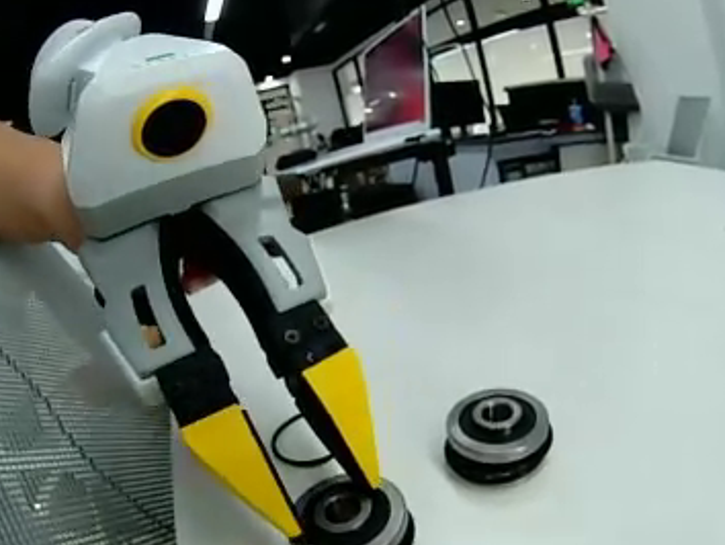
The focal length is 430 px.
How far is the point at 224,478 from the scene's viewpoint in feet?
0.384

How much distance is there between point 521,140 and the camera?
1991mm

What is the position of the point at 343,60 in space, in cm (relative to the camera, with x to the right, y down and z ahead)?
(-23.5, -271.2, 502.9)

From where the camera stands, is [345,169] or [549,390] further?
[345,169]

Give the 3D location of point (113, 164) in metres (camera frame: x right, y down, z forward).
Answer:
(-0.080, -0.038, 0.122)

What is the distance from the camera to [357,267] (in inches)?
17.59

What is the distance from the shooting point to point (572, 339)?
233mm

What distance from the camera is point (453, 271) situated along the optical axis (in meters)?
0.382

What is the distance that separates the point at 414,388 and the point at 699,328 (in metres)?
0.187

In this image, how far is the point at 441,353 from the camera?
0.249m

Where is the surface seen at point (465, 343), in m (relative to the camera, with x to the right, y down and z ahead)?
(0.063, 0.042, 0.256)

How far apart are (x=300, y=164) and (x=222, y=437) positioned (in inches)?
32.93

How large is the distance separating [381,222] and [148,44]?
522 mm

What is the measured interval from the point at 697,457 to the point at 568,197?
53.7 centimetres

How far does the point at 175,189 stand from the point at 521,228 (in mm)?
415

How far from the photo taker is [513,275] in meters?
0.347

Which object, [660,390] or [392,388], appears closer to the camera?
[660,390]

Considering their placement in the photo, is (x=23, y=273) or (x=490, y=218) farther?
(x=490, y=218)

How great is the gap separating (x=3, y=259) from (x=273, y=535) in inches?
9.72

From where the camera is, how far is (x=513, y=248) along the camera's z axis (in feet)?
1.351

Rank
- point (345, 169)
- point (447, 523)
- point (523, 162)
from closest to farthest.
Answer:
point (447, 523)
point (345, 169)
point (523, 162)

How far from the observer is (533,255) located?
0.384m

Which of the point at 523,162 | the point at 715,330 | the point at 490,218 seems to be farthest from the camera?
the point at 523,162
